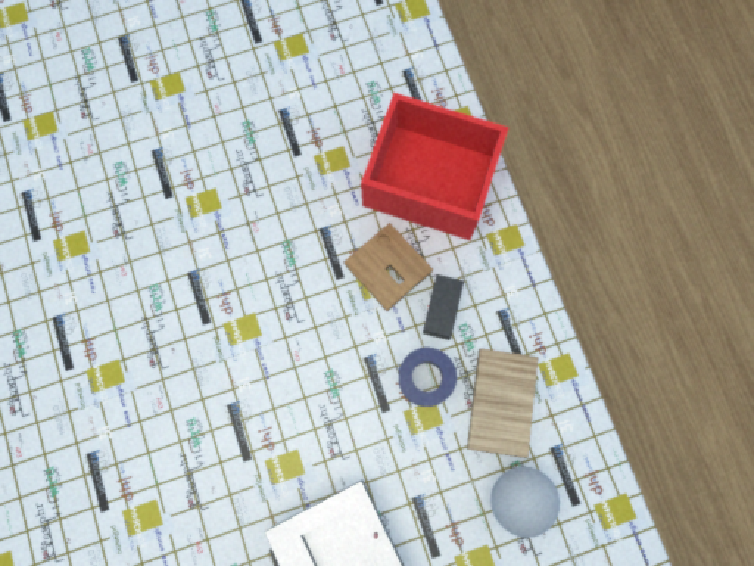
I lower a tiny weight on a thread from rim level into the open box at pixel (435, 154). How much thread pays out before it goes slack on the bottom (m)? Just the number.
0.067

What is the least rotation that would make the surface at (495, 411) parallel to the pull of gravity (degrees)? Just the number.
90

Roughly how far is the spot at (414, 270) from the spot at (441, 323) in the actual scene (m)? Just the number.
0.066

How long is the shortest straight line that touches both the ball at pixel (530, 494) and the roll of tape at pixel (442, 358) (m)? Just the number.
0.092

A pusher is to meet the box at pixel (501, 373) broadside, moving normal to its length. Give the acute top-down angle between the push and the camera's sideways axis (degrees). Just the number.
10

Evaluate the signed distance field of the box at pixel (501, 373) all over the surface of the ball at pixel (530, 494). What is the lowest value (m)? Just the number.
0.012

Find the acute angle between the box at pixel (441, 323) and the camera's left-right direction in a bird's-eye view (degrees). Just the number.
76

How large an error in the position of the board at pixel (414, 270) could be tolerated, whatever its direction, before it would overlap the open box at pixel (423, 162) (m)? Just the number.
0.012

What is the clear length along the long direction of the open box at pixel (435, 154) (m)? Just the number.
0.114

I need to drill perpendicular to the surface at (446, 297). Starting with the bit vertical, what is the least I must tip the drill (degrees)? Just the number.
0

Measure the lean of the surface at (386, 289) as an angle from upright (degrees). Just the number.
90

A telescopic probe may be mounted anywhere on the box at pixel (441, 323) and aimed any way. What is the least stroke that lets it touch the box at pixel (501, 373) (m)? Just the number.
0.033

